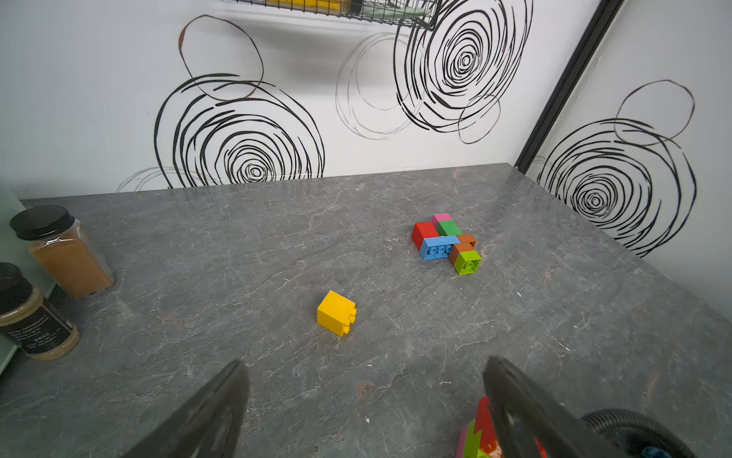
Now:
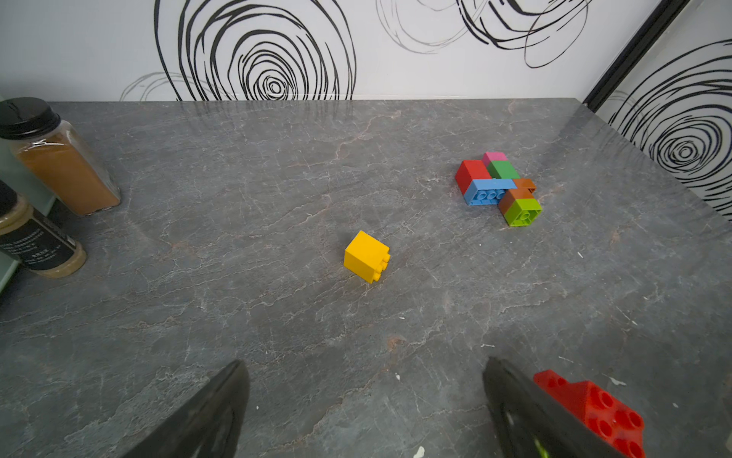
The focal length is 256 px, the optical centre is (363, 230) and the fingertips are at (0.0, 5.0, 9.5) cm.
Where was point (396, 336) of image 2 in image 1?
[365, 383]
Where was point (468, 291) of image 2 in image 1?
[426, 335]
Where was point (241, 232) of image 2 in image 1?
[225, 301]
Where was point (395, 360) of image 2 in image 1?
[365, 405]
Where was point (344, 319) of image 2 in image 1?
[318, 372]
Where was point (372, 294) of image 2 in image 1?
[343, 346]
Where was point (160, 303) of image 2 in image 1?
[149, 374]
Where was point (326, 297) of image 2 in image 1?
[302, 353]
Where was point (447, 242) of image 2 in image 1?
[407, 294]
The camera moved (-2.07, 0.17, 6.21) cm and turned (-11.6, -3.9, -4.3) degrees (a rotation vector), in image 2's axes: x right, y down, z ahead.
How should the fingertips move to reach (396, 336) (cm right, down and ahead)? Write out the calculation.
In image 1: (365, 383)
Lens distortion: small
Corrected for the turn = (365, 383) rotated by (11.6, 3.9, 4.3) degrees = (373, 320)
Shift in x = 373 − 396 = -23 px
Pixels from centre = 373 − 363 = 10 px
Depth = (focal length × move right − pixels from centre × move ahead) ÷ shift = (256 × (-2.07) − 10 × 6.21) ÷ (-23) = (-529.92 − 62.1) ÷ (-23) = -592.02 ÷ (-23) = 25.7 cm
Right of the camera ≈ 3.3 cm
Down from the camera ≈ 10.0 cm
From the fingertips = (right, down, depth) − fingertips = (3.3, 10.0, 25.7) − (0.0, 5.0, 9.5) = (3.3, 5.0, 16.2) cm
If I closed now, would that point be between the fingertips? no
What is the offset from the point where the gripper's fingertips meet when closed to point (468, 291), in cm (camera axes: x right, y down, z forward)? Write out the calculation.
In image 1: (426, 335)
Lens distortion: small
Corrected for the turn = (426, 335) rotated by (11.6, 3.9, 4.3) degrees = (435, 284)
Shift in x = 435 − 468 = -33 px
Pixels from centre = 435 − 363 = 72 px
Depth = (focal length × move right − pixels from centre × move ahead) ÷ shift = (256 × (-2.07) − 72 × 6.21) ÷ (-33) = (-529.92 − 447.12) ÷ (-33) = -977.04 ÷ (-33) = 29.6 cm
Right of the camera ≈ 12.1 cm
Down from the camera ≈ 6.6 cm
From the fingertips = (right, down, depth) − fingertips = (12.1, 6.6, 29.6) − (0.0, 5.0, 9.5) = (12.1, 1.6, 20.1) cm
If I closed now, would that point be between the fingertips? no
